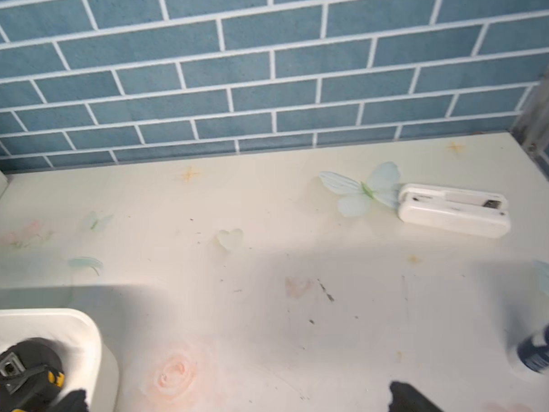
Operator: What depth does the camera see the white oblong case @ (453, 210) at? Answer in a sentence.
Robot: It's about 368 millimetres away.
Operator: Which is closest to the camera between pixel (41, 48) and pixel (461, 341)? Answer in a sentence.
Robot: Pixel (461, 341) sits closer.
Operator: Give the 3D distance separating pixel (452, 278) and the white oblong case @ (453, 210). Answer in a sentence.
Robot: The distance is about 70 millimetres.
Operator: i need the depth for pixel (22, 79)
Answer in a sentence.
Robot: It's 403 millimetres away.
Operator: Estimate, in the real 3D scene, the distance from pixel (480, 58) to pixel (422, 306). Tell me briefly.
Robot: About 313 millimetres, straight-line.
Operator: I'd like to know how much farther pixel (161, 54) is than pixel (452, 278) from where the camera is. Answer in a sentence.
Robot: Depth difference is 62 millimetres.
